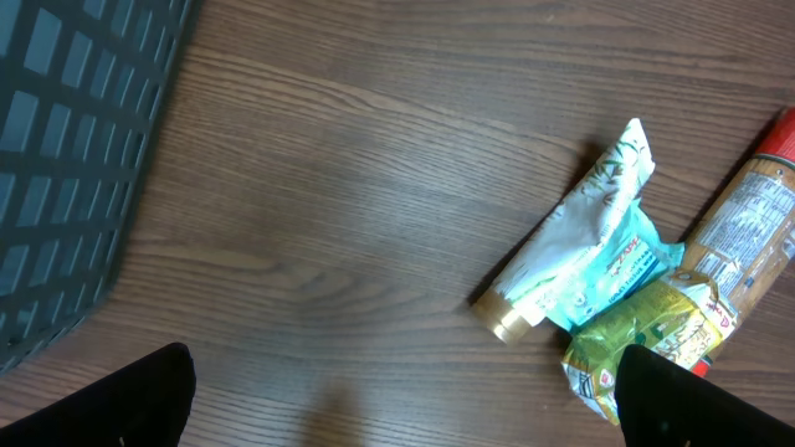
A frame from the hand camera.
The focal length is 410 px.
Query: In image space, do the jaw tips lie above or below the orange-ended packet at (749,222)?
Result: Below
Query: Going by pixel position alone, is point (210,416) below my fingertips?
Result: Yes
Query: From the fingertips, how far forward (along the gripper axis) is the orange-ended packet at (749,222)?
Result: 0.245 m
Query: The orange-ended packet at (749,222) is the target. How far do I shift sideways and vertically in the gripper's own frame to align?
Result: Right: 0.308 m; down: 0.080 m
